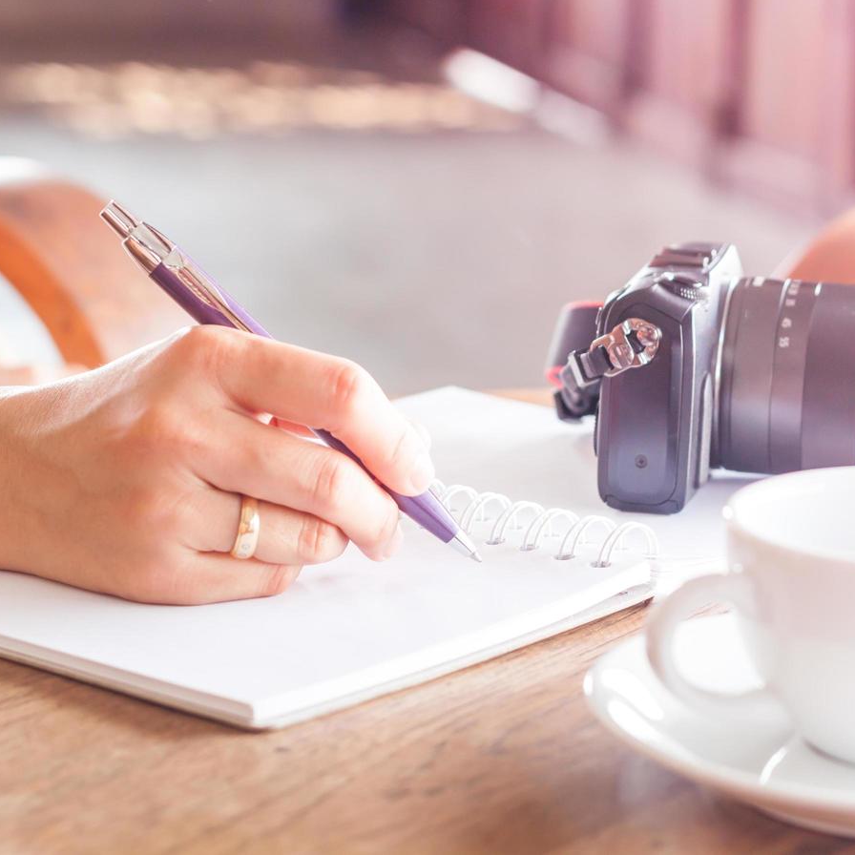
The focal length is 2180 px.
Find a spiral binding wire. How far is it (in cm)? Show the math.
Pixel: (539, 524)
Opposite edges: (435, 493), (656, 550)
Size in the image = √((656 − 435)² + (550 − 493)²) = 228 px
True size ≈ 6.3 cm
Distance = focal length × true size / size in the image = 2180 × 6.3 / 228 = 60.2 cm
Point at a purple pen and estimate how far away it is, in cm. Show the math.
Pixel: (236, 317)
Opposite edges: (107, 204), (480, 561)
Size in the image = √((480 − 107)² + (561 − 204)²) = 516 px
True size ≈ 13.1 cm
Distance = focal length × true size / size in the image = 2180 × 13.1 / 516 = 55.3 cm
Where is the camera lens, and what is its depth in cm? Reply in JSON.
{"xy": [829, 376], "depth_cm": 63.3}
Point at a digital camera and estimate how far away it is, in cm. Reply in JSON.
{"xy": [755, 377], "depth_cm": 64.4}
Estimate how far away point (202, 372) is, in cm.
53.5
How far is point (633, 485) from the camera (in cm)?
62.2
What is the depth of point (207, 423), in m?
0.535
